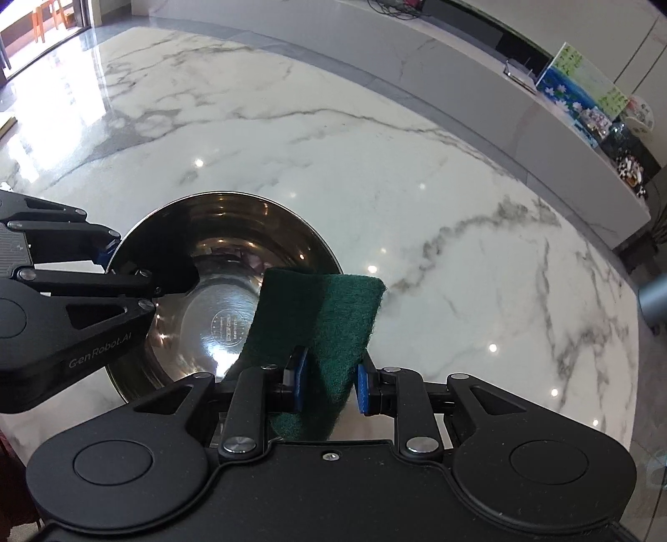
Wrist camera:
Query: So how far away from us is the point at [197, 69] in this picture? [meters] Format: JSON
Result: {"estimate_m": 0.350}
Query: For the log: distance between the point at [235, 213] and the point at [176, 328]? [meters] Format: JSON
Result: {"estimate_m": 0.074}
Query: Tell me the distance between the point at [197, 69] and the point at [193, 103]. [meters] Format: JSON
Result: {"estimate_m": 0.103}
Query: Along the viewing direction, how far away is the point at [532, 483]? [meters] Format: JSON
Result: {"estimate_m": 0.039}
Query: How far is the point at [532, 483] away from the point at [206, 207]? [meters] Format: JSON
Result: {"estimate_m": 0.166}
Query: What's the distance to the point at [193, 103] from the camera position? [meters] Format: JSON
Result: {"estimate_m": 0.312}
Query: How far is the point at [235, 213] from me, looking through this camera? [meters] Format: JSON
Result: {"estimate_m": 0.155}
